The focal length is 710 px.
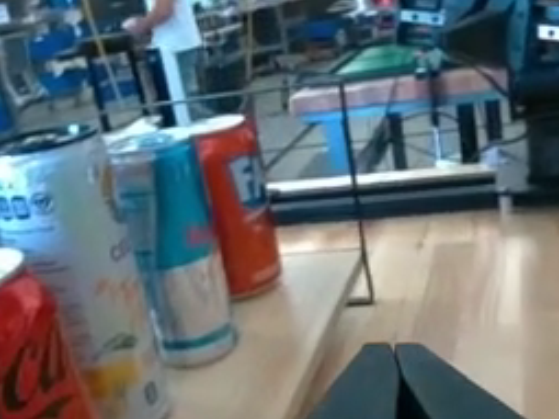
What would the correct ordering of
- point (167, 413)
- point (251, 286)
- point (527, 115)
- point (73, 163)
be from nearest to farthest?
point (73, 163), point (167, 413), point (251, 286), point (527, 115)

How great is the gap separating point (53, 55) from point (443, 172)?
412.1 cm

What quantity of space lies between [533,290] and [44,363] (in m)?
0.40

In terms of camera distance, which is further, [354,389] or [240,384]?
[240,384]

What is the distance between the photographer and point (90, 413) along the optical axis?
0.28 metres

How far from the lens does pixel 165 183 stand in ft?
1.31

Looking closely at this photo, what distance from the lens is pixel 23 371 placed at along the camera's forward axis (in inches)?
9.64

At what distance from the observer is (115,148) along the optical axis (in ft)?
1.33

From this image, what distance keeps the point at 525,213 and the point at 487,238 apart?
2.67 inches

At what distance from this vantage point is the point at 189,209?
40.7 centimetres

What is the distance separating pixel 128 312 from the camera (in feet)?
1.14

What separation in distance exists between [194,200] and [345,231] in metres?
0.37

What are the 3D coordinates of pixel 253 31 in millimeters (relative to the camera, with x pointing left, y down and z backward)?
(149, -1057, -4356)

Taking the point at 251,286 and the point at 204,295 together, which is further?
the point at 251,286

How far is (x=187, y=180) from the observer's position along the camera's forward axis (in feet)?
1.33

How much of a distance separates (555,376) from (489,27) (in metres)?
0.27

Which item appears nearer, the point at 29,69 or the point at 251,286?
the point at 251,286

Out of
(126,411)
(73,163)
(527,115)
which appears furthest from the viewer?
(527,115)

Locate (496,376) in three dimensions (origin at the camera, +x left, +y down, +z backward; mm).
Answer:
(-137, 105, -434)

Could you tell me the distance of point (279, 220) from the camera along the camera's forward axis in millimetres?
823

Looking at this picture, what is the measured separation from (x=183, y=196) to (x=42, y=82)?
449.0 cm

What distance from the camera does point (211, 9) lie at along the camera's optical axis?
14.200 ft

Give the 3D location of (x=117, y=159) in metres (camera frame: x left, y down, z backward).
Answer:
(0.087, -0.027, -0.396)
